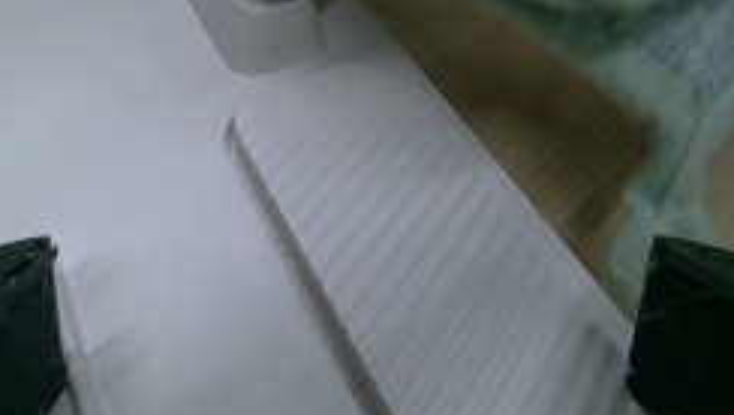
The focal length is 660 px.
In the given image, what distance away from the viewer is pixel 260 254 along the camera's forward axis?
114 millimetres

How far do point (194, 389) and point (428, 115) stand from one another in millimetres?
74

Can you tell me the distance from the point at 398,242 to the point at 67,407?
6.1 centimetres

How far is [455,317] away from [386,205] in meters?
0.025

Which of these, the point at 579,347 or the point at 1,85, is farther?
the point at 1,85

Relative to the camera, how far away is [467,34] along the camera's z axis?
0.609 feet

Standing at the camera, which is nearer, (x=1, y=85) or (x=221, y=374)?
(x=221, y=374)

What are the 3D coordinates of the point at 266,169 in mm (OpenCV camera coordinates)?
(-20, -7, 124)

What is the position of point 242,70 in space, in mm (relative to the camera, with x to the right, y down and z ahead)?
(-27, -29, 139)

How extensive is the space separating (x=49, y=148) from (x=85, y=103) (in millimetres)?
13

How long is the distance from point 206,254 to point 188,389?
0.025 m

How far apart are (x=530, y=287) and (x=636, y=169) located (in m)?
0.060

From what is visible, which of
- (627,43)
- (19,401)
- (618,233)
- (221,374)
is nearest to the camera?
(19,401)

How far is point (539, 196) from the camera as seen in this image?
0.499 ft

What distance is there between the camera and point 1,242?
98 mm

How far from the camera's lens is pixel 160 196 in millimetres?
118

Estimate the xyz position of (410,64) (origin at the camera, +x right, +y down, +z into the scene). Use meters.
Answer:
(0.009, -0.031, 0.148)

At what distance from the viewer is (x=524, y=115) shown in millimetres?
168

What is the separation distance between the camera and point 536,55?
0.184 meters

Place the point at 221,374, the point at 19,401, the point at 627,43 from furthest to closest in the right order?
the point at 627,43
the point at 221,374
the point at 19,401

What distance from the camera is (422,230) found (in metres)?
0.121

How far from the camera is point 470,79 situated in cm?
17.4

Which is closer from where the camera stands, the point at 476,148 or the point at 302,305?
the point at 302,305
